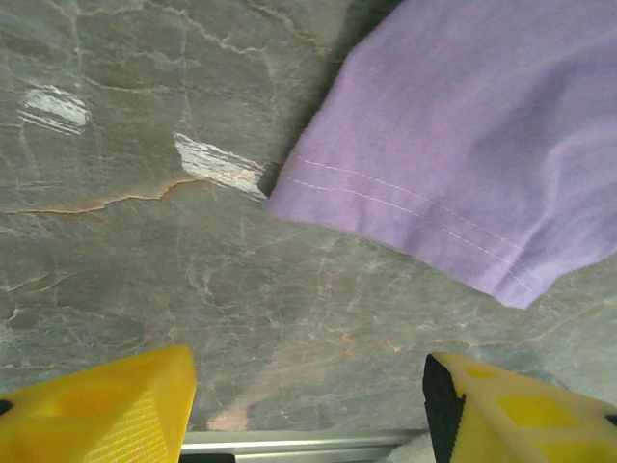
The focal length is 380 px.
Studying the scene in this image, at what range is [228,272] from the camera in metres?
0.138

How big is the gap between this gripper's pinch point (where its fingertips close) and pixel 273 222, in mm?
52

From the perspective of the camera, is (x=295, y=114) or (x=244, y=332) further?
(x=244, y=332)

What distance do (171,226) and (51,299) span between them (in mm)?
49

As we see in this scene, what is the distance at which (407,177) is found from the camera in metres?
0.129

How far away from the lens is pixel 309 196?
12.0 centimetres

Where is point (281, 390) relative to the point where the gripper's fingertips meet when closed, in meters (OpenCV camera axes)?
(-0.014, 0.052, 0.114)

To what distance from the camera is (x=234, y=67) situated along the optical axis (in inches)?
3.63

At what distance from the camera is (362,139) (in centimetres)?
11.5

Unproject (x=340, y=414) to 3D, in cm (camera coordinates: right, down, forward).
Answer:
(2.4, 12.0, 25.0)

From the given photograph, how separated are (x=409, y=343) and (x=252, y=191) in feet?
0.456

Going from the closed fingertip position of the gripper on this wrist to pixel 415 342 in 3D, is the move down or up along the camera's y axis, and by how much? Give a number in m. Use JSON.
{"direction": "down", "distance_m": 0.027}

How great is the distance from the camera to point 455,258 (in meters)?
0.136

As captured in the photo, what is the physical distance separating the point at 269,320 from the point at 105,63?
0.372 ft

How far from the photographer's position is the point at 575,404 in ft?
0.212

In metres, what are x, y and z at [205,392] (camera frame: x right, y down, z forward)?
(-0.049, 0.080, 0.189)

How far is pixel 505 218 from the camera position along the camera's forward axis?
13.2cm

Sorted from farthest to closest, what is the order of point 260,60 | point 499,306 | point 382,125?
point 499,306 > point 382,125 > point 260,60

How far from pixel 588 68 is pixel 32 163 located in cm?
16.0

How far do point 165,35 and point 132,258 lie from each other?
0.069m

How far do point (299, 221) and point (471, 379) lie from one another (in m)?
0.074

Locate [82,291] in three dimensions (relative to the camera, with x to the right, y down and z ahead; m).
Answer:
(-0.074, 0.020, 0.126)

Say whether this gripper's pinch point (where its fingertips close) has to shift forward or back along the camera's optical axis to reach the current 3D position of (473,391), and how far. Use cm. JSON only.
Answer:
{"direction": "back", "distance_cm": 2.4}

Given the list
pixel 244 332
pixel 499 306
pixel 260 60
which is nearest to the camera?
pixel 260 60

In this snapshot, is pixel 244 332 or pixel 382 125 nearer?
pixel 382 125

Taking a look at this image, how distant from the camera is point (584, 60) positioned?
0.372ft

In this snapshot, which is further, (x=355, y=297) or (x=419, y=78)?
(x=355, y=297)
